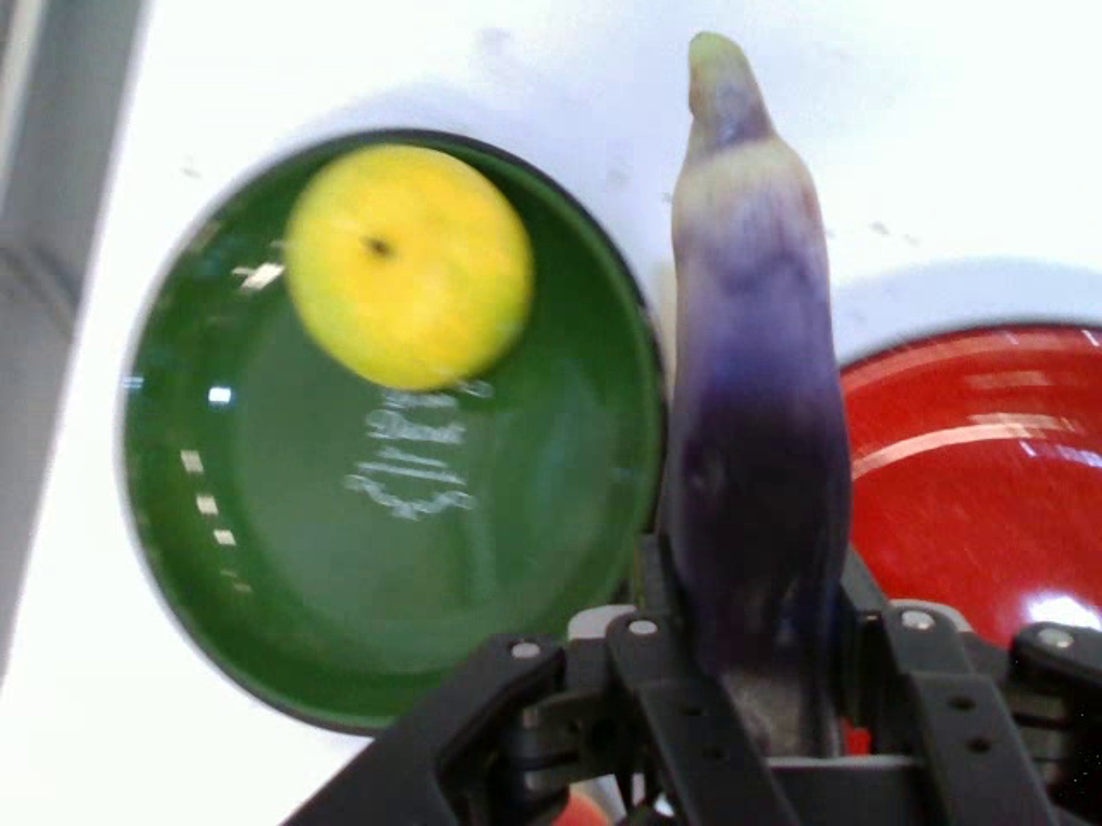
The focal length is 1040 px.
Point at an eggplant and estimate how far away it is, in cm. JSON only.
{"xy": [756, 413], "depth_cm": 14.5}
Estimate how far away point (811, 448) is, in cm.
14.5
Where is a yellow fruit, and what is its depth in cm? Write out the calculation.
Location: (408, 264)
Endpoints: (307, 186), (508, 347)
Size in the image = √((508 - 307)² + (347 - 186)²) = 258 px
Real size ≈ 8.8 cm
Depth = focal length · real size / size in the image = 1040 · 8.8 / 258 = 35.5 cm
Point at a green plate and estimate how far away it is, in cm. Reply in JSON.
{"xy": [260, 568], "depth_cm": 42.2}
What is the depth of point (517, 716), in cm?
12.9
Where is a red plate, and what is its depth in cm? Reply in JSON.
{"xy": [982, 499], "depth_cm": 34.4}
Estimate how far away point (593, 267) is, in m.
0.369
